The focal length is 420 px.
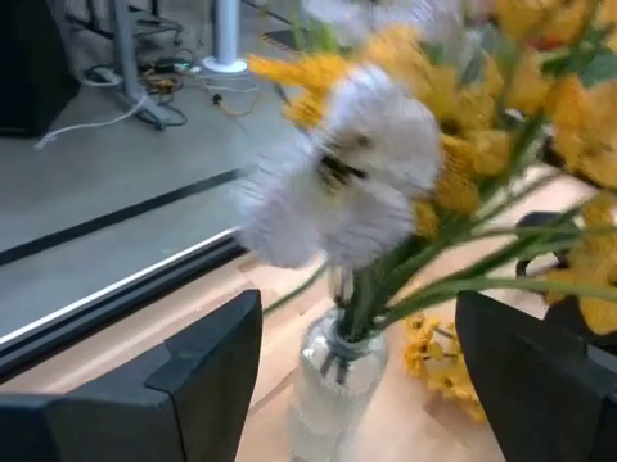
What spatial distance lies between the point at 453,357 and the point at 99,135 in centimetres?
217.0

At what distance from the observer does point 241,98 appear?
2602 mm

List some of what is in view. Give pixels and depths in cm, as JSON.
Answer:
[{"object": "vase", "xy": [330, 372], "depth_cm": 22.7}]

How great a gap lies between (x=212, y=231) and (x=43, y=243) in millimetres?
600

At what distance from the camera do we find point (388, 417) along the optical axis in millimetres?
326

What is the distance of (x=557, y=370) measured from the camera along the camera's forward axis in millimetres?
66

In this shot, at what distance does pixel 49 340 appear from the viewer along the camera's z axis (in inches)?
12.82

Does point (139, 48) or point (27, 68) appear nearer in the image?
point (27, 68)

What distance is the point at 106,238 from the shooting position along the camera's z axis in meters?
1.594

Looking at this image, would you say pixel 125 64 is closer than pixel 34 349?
No

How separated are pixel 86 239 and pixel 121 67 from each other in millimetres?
1154

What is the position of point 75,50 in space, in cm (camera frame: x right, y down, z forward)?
(-143.5, -111.2, 260.3)

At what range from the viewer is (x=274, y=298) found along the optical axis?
1.325ft

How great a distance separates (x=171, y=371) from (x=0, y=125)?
240.8 cm

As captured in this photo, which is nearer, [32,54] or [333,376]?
[333,376]

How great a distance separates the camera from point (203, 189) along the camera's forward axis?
1.889m

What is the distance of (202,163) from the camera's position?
2.032m

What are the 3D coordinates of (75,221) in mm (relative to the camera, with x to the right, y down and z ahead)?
(-902, -37, 1636)
